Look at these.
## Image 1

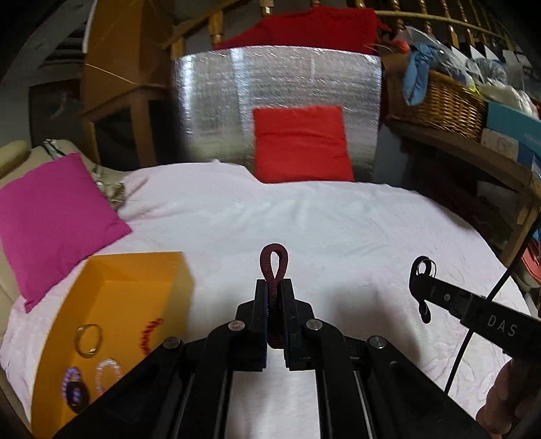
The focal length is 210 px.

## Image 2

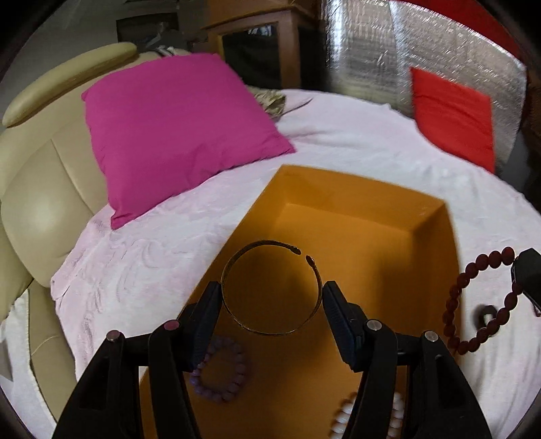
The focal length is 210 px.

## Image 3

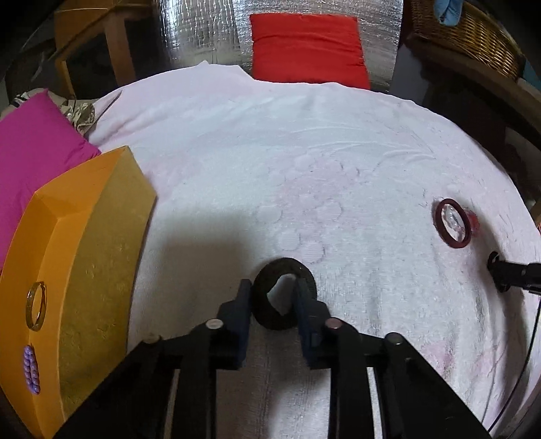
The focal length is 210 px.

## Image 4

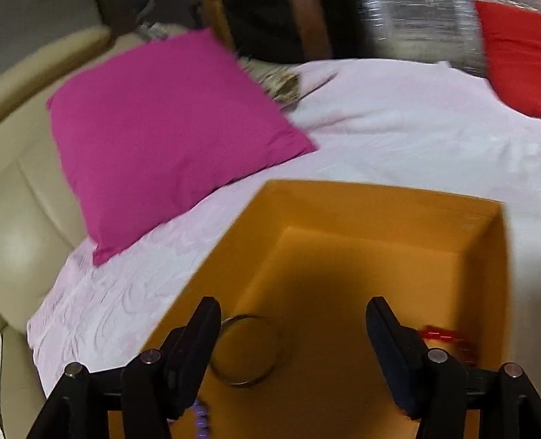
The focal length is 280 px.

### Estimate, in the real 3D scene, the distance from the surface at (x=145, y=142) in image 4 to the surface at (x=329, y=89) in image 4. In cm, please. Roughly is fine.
About 35 cm

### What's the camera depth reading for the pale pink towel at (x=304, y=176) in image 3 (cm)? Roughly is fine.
About 19 cm

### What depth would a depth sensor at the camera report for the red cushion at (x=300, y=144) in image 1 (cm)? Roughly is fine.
About 77 cm

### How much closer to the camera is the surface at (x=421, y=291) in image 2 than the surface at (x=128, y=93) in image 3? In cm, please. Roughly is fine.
18 cm

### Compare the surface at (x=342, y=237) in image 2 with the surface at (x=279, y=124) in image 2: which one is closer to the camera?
The surface at (x=342, y=237) in image 2

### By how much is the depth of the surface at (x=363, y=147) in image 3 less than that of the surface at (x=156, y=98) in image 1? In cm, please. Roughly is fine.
49 cm

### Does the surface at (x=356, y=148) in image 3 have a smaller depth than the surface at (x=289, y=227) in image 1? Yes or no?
Yes

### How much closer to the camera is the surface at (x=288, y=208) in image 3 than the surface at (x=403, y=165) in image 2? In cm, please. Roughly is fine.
19 cm

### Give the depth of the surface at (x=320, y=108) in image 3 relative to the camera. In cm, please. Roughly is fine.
About 30 cm

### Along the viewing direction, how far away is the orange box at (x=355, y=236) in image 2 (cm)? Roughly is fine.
About 22 cm

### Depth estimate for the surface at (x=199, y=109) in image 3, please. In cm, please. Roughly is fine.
About 35 cm

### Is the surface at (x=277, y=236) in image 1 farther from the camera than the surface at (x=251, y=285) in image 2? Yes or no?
Yes

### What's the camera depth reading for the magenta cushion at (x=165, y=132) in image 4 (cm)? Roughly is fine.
About 36 cm

